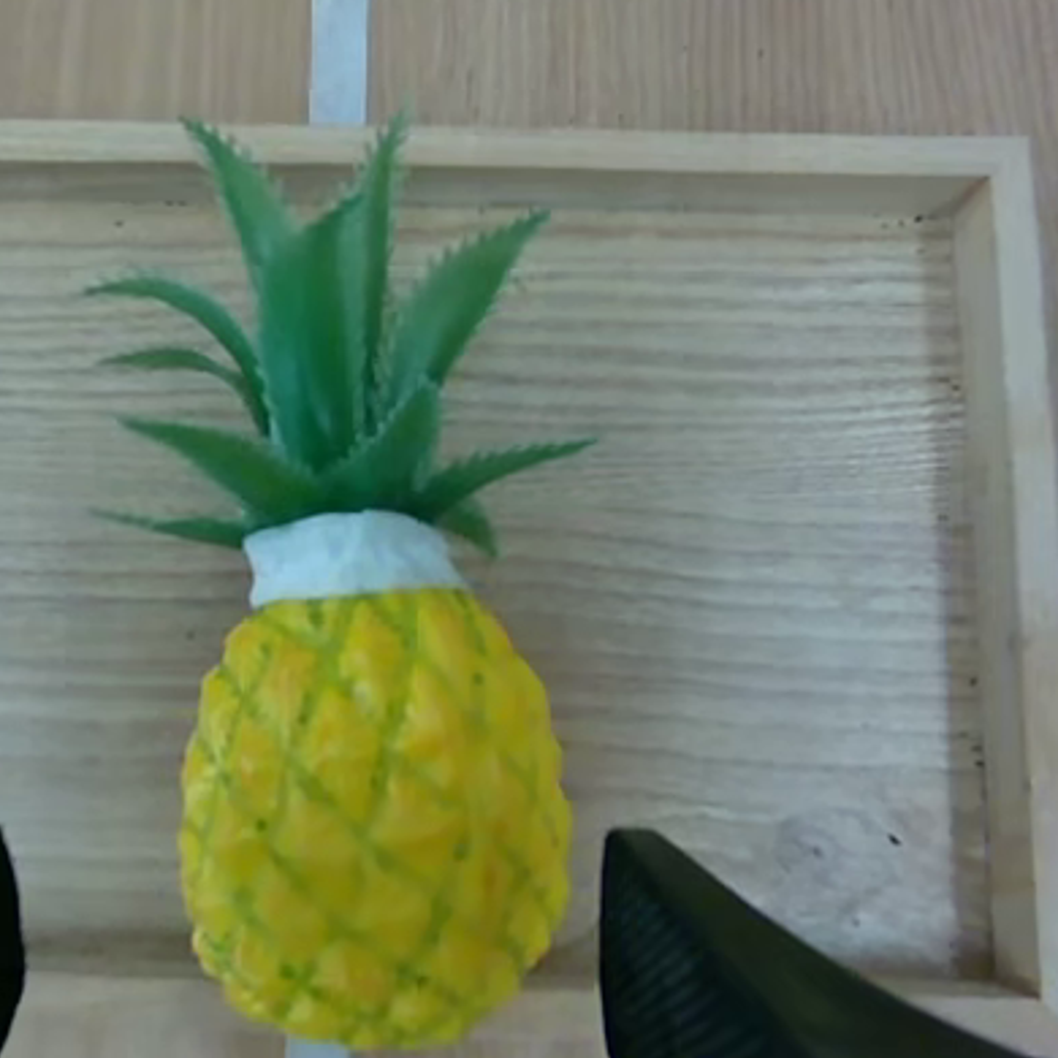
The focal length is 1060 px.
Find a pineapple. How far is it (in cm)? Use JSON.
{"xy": [375, 834], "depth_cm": 13.1}
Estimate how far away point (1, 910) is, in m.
0.113
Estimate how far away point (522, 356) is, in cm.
20.1
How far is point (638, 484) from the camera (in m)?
0.197
